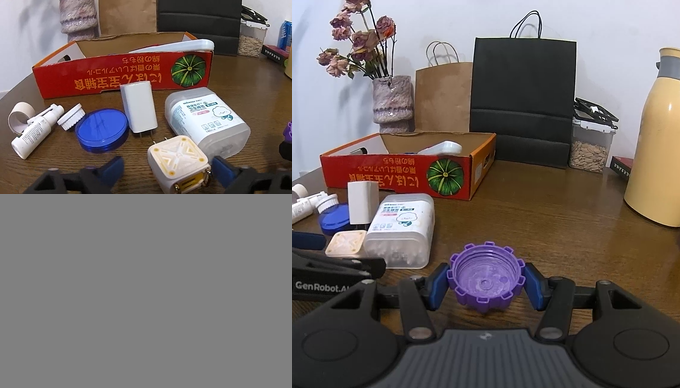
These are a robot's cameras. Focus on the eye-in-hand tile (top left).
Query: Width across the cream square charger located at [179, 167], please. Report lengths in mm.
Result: 47 mm.
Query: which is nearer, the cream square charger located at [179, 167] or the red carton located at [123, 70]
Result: The cream square charger.
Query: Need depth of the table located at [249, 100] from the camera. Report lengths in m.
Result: 0.28 m.
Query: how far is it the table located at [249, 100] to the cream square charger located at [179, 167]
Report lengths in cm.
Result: 22 cm.
